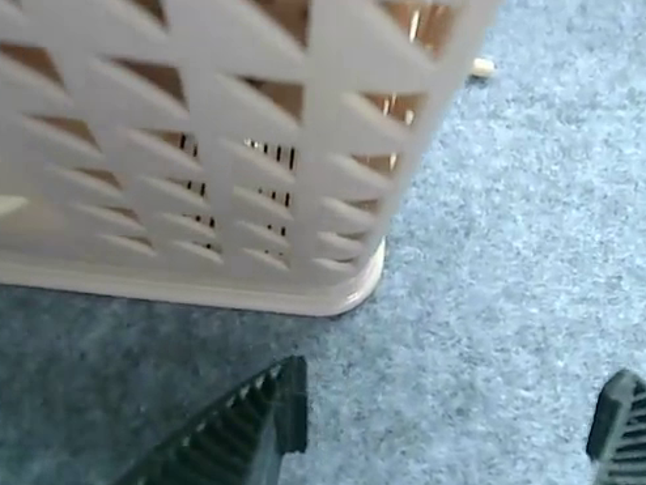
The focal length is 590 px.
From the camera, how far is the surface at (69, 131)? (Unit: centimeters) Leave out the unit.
10.0
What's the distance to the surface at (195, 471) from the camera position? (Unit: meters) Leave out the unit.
0.091
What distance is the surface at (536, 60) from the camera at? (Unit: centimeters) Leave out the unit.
21.5
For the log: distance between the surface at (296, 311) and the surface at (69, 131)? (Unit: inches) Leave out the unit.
3.4
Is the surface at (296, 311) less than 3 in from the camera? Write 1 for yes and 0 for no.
0
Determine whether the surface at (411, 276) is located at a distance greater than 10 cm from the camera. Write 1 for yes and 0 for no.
1
